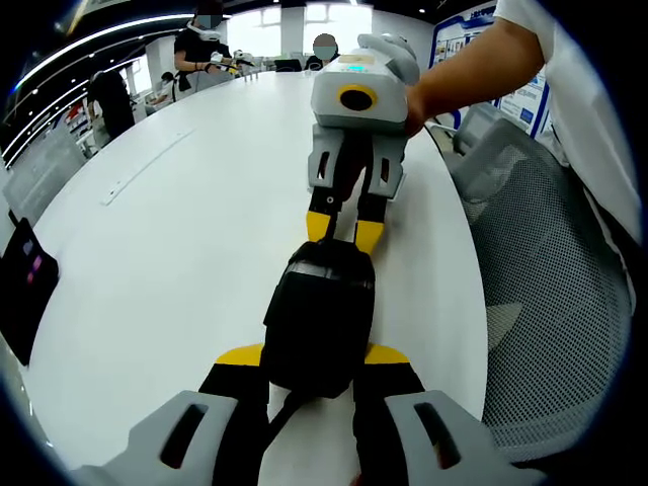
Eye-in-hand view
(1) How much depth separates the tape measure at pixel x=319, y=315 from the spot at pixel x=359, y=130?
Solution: About 8.4 cm
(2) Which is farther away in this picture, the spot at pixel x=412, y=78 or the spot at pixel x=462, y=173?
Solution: The spot at pixel x=462, y=173
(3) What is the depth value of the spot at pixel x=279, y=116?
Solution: About 44.5 cm
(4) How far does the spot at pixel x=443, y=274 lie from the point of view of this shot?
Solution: About 19.0 cm
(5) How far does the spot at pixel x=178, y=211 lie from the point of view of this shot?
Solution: About 23.4 cm
